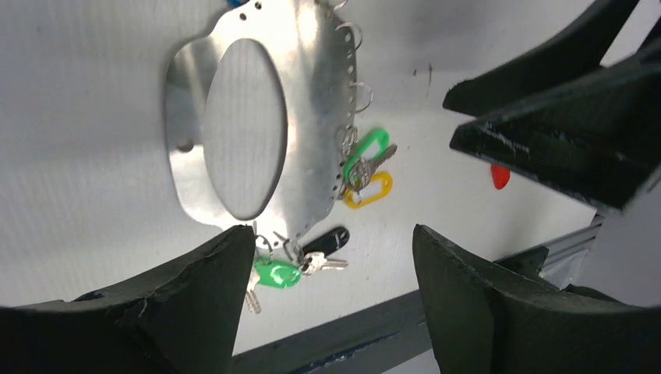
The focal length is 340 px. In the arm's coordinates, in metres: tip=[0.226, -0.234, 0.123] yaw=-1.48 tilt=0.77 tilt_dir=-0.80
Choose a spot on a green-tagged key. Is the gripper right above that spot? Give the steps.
Green-tagged key: pixel (278, 273)
Spot straight below the gripper: (245, 171)
Gap right in the picture ≈ 0.015 m
Gap up in the picture ≈ -0.087 m
Picture right, in the arm's axes = (cos(yaw), sin(yaw)) = (cos(-1.48), sin(-1.48)) = (0.091, -0.996)
Picture up, in the arm's axes = (-sin(yaw), cos(yaw)) = (0.996, 0.091)
Move = gap right × picture right + gap up × picture up = 0.015 × (0.091, -0.996) + (-0.087) × (0.996, 0.091) = (-0.085, -0.023) m
Goal = tip + move = (0.226, -0.234) + (-0.085, -0.023) = (0.141, -0.257) m
Distance to move = √((-0.085)² + (-0.023)²) = 0.088 m
Lined up (within 0.02 m)? 0.088 ≥ 0.02, so no
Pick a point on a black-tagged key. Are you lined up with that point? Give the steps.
Black-tagged key: pixel (329, 243)
Spot straight below the gripper: (245, 171)
Gap right in the picture ≈ 0.061 m
Gap up in the picture ≈ -0.076 m
Picture right, in the arm's axes = (cos(yaw), sin(yaw)) = (cos(-1.48), sin(-1.48)) = (0.091, -0.996)
Picture up, in the arm's axes = (-sin(yaw), cos(yaw)) = (0.996, 0.091)
Move = gap right × picture right + gap up × picture up = 0.061 × (0.091, -0.996) + (-0.076) × (0.996, 0.091) = (-0.070, -0.068) m
Goal = tip + move = (0.226, -0.234) + (-0.070, -0.068) = (0.156, -0.302) m
Distance to move = √((-0.070)² + (-0.068)²) = 0.098 m
Lined up (within 0.02 m)? 0.098 ≥ 0.02, so no
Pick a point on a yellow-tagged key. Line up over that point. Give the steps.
Yellow-tagged key: pixel (377, 190)
Spot straight below the gripper: (245, 171)
Gap right in the picture ≈ 0.108 m
Gap up in the picture ≈ -0.039 m
Picture right, in the arm's axes = (cos(yaw), sin(yaw)) = (cos(-1.48), sin(-1.48)) = (0.091, -0.996)
Picture up, in the arm's axes = (-sin(yaw), cos(yaw)) = (0.996, 0.091)
Move = gap right × picture right + gap up × picture up = 0.108 × (0.091, -0.996) + (-0.039) × (0.996, 0.091) = (-0.029, -0.111) m
Goal = tip + move = (0.226, -0.234) + (-0.029, -0.111) = (0.197, -0.345) m
Distance to move = √((-0.029)² + (-0.111)²) = 0.115 m
Lined up to begin with (within 0.02 m)? 0.115 ≥ 0.02, so no
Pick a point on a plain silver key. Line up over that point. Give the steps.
Plain silver key: pixel (253, 309)
Spot straight below the gripper: (245, 171)
Gap right in the picture ≈ -0.005 m (as if seen from straight overhead; perspective puts the point's pixel right of the landing spot)
Gap up in the picture ≈ -0.118 m
Picture right, in the arm's axes = (cos(yaw), sin(yaw)) = (cos(-1.48), sin(-1.48)) = (0.091, -0.996)
Picture up, in the arm's axes = (-sin(yaw), cos(yaw)) = (0.996, 0.091)
Move = gap right × picture right + gap up × picture up = -0.005 × (0.091, -0.996) + (-0.118) × (0.996, 0.091) = (-0.118, -0.006) m
Goal = tip + move = (0.226, -0.234) + (-0.118, -0.006) = (0.108, -0.240) m
Distance to move = √((-0.118)² + (-0.006)²) = 0.118 m
Lined up to begin with (within 0.02 m)? 0.118 ≥ 0.02, so no
